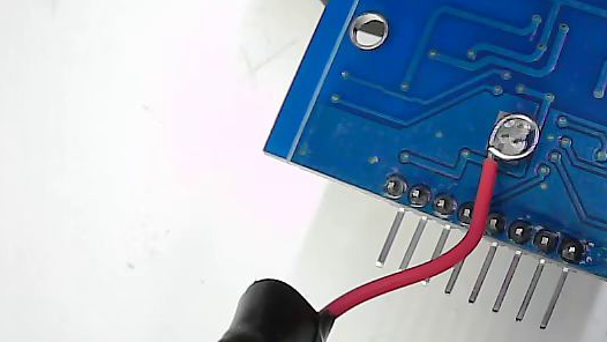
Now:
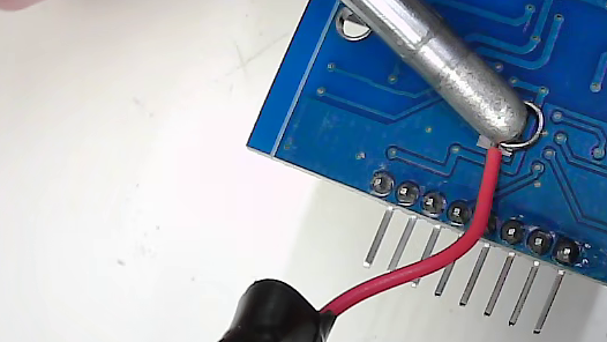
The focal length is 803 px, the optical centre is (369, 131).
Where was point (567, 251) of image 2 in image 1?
[572, 249]
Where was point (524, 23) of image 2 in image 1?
[531, 33]
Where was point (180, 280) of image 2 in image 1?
[190, 282]
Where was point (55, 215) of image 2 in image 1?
[66, 219]
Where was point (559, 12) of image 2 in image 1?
[564, 22]
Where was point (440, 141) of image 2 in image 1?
[450, 145]
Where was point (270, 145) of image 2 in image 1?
[286, 149]
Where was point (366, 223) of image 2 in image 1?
[373, 226]
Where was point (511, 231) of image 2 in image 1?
[519, 231]
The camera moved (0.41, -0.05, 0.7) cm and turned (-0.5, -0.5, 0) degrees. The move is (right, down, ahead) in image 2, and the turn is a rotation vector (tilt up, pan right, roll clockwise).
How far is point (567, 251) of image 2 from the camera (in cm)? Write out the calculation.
In image 1: (572, 249)
Lens distortion: too large to triangulate
Depth ≈ 14.4 cm
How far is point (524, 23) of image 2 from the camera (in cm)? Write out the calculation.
In image 1: (531, 33)
Lens distortion: small
With the camera's turn undone = (531, 33) rotated by (0.5, 0.5, 0) degrees = (538, 26)
Shift in x = 538 − 524 = 14 px
Pixels from centre = 538 − 369 = 169 px
Depth = (focal length × move right − pixels from centre × move ahead) ÷ shift = (803 × 0.41 − 169 × 0.7) ÷ 14 = (329.23 − 118.3) ÷ 14 = 210.93 ÷ 14 = 15.1 cm
